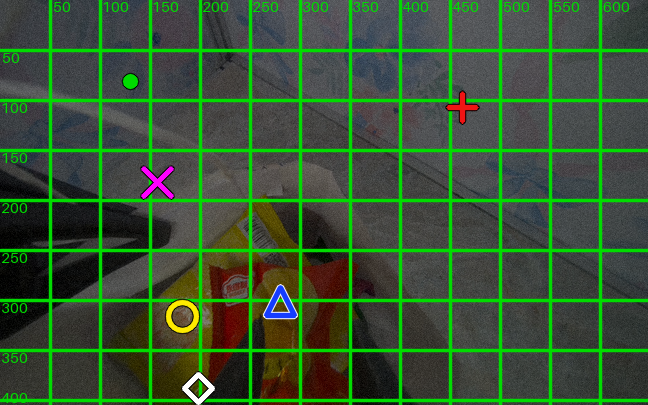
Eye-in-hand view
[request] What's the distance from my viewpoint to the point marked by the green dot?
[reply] 46.2 cm
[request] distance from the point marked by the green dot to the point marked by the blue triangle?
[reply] 55.4 cm
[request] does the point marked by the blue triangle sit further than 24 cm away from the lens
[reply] no
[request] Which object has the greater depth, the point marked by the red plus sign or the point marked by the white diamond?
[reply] the point marked by the red plus sign
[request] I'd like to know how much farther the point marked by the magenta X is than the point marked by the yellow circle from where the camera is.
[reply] 27.3 cm
